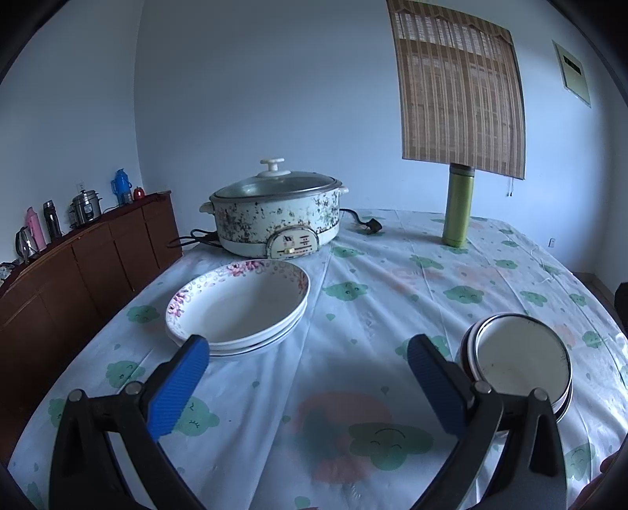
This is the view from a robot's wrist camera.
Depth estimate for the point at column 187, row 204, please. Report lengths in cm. Roughly 210.7 cm
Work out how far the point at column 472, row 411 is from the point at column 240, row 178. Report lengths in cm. Roughly 209.5 cm
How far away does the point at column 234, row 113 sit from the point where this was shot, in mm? Roughly 1617 mm
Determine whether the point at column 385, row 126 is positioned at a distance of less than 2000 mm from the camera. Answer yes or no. Yes
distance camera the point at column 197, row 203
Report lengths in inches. Roughly 81.7 in
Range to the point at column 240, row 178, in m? Roughly 1.883 m
